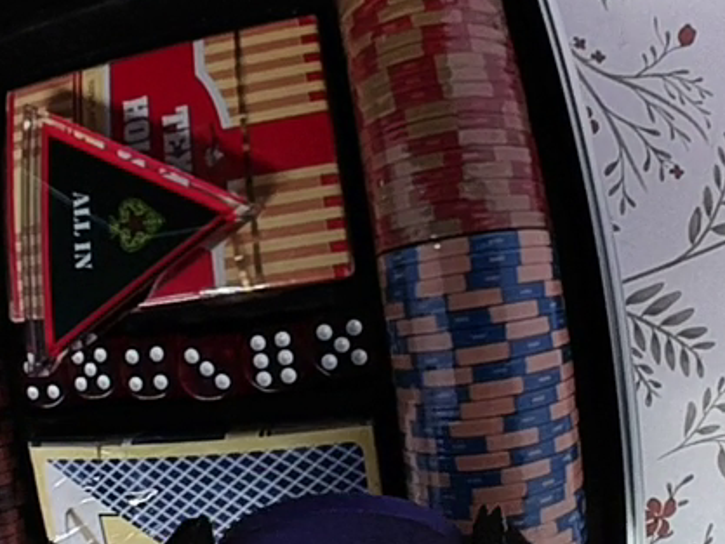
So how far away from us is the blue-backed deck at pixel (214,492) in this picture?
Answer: Around 129 millimeters.
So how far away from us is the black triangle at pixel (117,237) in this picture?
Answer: Around 130 millimeters.
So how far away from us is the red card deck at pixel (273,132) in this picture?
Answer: Around 133 millimeters.
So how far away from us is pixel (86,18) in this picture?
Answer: Around 128 millimeters.
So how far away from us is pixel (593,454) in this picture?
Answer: Around 118 millimeters.
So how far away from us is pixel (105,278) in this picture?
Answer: Around 129 millimeters.
